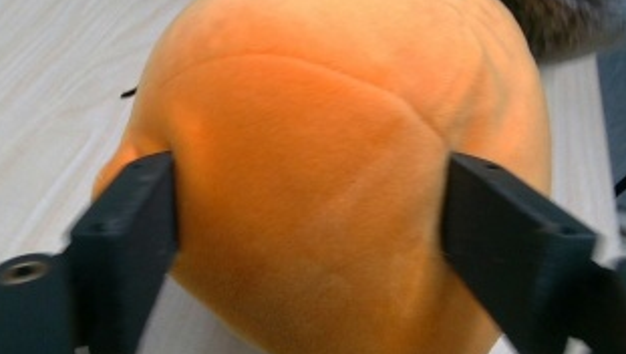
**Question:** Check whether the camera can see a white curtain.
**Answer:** Nope

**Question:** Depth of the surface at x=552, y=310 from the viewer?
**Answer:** ~0.069 m

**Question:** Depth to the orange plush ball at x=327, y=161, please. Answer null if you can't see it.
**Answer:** ~0.083 m

